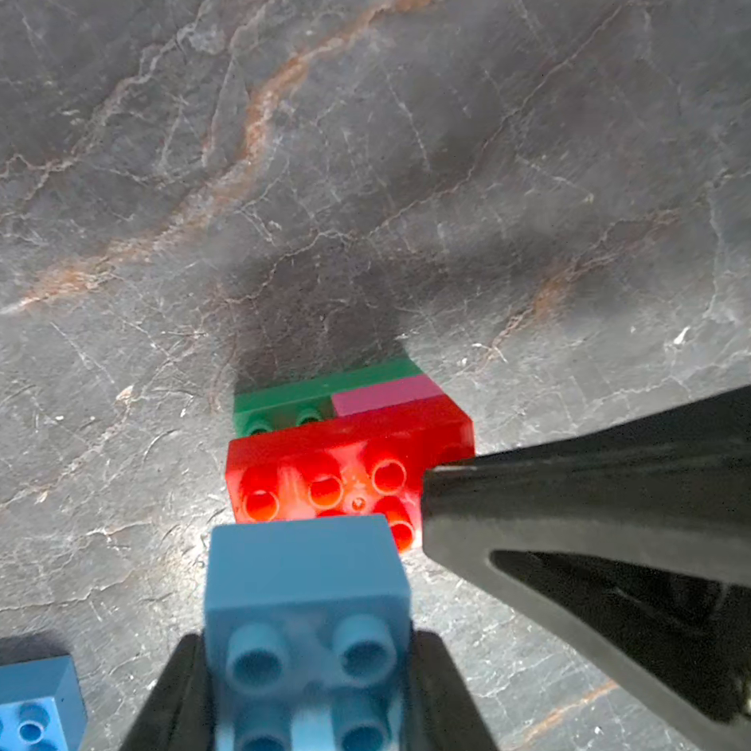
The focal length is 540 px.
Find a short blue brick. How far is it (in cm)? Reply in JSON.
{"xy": [305, 600], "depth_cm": 8.1}
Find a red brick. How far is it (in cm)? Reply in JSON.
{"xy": [324, 468], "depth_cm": 13.5}
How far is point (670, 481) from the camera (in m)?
0.095
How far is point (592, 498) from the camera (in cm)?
10.0
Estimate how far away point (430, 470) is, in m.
0.124
